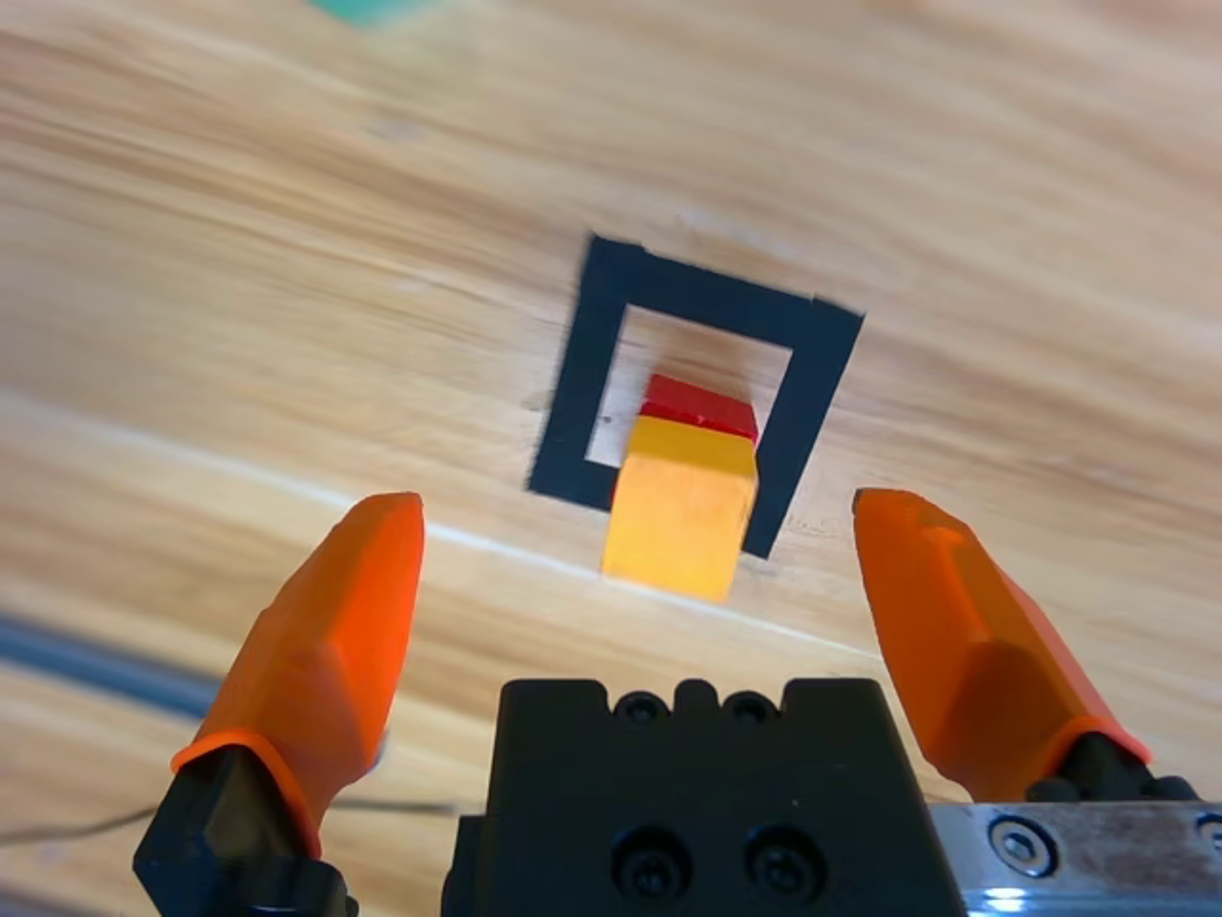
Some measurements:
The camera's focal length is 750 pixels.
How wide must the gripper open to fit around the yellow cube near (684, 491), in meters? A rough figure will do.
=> 0.04 m
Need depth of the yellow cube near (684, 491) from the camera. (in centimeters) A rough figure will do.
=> 21 cm
